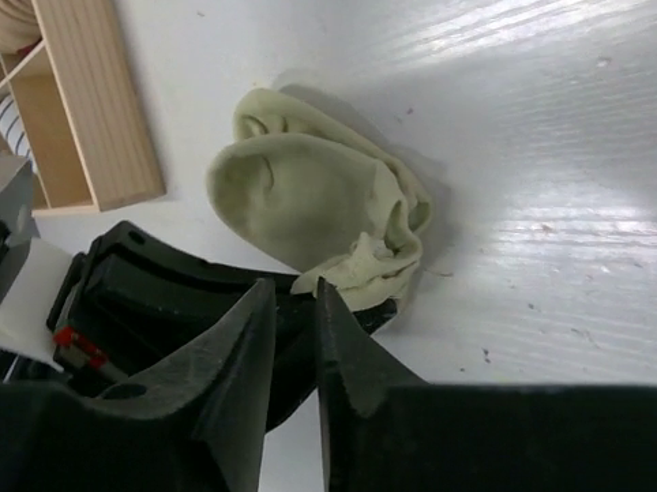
The pale yellow-green sock at (303, 198) lies at roughly 25.8 cm from the camera.
The distance between the lens and the white table at (547, 109) is 17.0 cm.
From the viewpoint of this photo, point (398, 176) is 21.4 cm away.
Point (554, 241) is at a depth of 18.3 cm.
Point (525, 333) appears at a camera distance of 20.3 cm.
